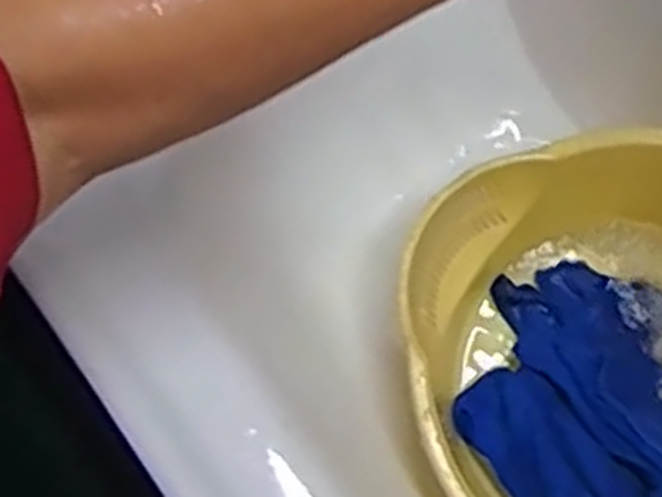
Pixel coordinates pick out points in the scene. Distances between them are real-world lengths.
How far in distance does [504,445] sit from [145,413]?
19.5 centimetres

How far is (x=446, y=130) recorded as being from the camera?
0.640 meters

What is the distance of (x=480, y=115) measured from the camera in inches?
25.05

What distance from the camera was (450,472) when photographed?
0.493 m

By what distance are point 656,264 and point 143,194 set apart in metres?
0.300

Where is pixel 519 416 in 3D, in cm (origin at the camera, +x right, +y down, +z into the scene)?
(10.5, 9.1, 56.2)

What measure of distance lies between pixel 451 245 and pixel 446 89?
0.122m

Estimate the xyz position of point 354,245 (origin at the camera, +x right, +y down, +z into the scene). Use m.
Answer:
(0.017, -0.003, 0.640)

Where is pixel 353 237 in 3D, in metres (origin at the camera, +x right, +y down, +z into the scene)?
(0.016, -0.008, 0.639)

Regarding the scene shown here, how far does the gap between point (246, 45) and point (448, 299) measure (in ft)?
0.916

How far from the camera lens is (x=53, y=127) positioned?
1.038 feet

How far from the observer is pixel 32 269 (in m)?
0.484

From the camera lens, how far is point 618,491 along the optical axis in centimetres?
53.8

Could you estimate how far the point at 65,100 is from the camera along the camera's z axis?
12.27 inches

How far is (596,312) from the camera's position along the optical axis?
1.974ft

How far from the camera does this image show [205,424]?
1.702 feet
